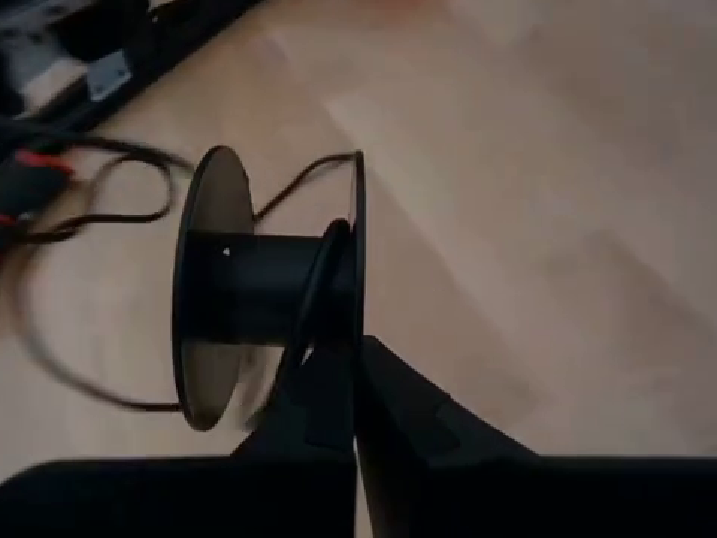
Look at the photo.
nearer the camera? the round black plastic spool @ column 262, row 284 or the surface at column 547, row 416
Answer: The round black plastic spool @ column 262, row 284
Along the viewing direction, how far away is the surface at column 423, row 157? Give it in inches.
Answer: 13.7 in
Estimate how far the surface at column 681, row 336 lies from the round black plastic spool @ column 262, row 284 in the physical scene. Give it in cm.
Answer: 23.2 cm
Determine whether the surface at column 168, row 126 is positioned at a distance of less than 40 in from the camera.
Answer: Yes
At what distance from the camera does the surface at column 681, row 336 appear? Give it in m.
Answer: 0.253 m
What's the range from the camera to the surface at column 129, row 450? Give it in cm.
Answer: 32.8 cm
